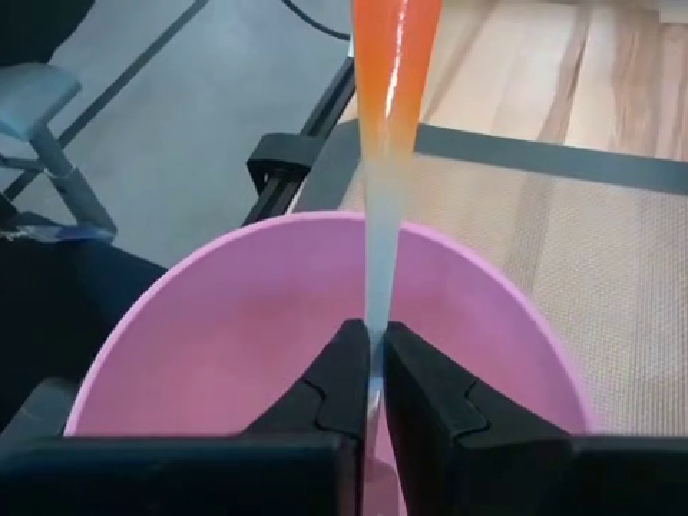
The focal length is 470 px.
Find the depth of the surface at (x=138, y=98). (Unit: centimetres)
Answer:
176.7cm
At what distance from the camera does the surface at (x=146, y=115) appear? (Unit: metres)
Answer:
1.690m
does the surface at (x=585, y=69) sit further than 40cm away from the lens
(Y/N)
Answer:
N
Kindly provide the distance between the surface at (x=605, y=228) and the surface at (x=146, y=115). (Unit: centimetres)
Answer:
176.1cm
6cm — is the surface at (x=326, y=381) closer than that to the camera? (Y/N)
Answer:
N
